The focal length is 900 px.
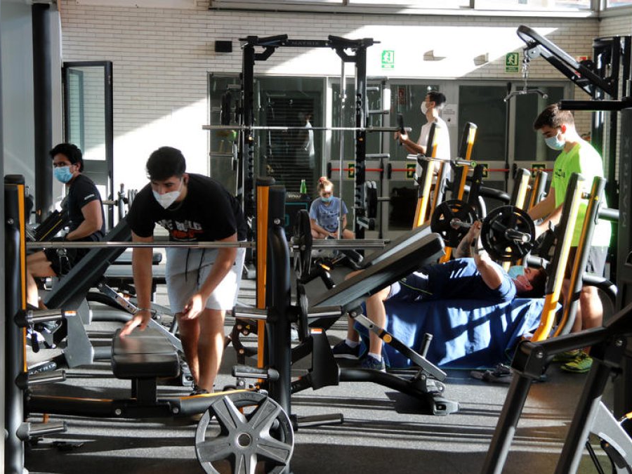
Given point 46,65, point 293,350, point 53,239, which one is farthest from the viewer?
point 46,65

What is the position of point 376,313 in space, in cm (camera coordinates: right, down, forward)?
(32, 40, 466)

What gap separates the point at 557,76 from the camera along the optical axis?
10.9 meters

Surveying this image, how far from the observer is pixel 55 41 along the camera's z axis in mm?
10483

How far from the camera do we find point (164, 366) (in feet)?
10.4

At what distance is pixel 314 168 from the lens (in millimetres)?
10885

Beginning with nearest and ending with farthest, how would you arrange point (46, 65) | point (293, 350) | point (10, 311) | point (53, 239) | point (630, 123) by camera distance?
point (630, 123) < point (10, 311) < point (293, 350) < point (53, 239) < point (46, 65)

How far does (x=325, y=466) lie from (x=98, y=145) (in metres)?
7.87

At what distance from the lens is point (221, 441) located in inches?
113

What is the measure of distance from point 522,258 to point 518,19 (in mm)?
6890

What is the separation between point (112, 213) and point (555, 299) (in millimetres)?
6701

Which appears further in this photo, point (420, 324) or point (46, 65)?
point (46, 65)

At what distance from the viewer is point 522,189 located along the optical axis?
578 centimetres

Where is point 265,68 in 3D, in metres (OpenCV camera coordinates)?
(-0.60, -2.02, 10.76)

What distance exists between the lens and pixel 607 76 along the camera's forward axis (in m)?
7.03

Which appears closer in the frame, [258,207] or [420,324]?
[258,207]

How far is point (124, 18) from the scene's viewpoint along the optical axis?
10601 millimetres

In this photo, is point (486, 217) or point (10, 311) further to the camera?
point (486, 217)

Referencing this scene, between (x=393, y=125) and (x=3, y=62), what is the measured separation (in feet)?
14.9

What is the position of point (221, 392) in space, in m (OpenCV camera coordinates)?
(-0.35, 0.58, 3.33)

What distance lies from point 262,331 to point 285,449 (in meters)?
0.82

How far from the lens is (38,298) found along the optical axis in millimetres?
5173

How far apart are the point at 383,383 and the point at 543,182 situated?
8.36 ft
